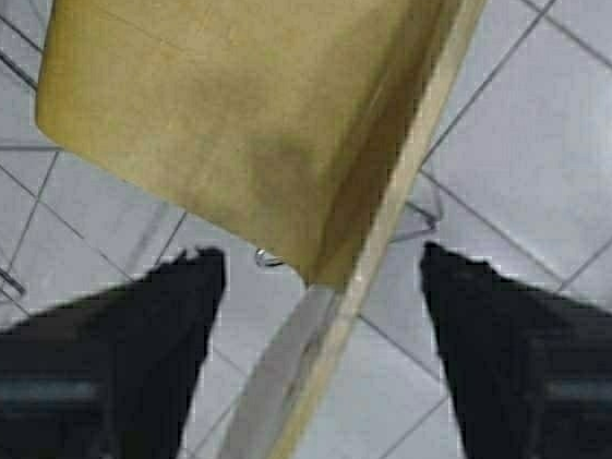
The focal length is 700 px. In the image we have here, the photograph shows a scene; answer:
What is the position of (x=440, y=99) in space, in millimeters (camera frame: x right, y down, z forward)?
(47, -46, 247)

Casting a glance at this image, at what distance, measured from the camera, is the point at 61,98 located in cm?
71.7

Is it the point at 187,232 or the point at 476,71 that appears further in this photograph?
the point at 187,232

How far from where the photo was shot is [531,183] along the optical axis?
39.35 inches

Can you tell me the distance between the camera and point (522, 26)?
0.926 meters

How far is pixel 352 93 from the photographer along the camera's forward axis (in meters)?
0.652

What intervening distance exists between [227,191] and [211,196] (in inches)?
0.73

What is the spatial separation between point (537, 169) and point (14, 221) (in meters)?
1.008

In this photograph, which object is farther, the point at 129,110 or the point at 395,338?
the point at 395,338

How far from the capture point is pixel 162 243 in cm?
129.9

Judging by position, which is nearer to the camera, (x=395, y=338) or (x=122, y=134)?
(x=122, y=134)

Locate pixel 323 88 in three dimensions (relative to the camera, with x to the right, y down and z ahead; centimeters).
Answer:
(1.6, -13.1, 65.5)

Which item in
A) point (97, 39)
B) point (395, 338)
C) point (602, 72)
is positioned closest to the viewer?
point (97, 39)

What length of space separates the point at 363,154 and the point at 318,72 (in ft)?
0.289

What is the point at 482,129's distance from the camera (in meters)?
0.998

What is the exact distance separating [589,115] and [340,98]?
1.476ft

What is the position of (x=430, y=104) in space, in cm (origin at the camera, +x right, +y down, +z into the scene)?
(4.4, -4.4, 24.6)

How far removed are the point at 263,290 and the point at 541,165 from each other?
1.722 ft

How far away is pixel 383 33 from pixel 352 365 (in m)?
0.737

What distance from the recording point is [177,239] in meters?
1.282

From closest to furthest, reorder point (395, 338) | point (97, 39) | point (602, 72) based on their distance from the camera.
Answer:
point (97, 39) < point (602, 72) < point (395, 338)

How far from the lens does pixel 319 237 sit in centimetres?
70.7

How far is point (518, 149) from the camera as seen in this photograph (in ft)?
3.245
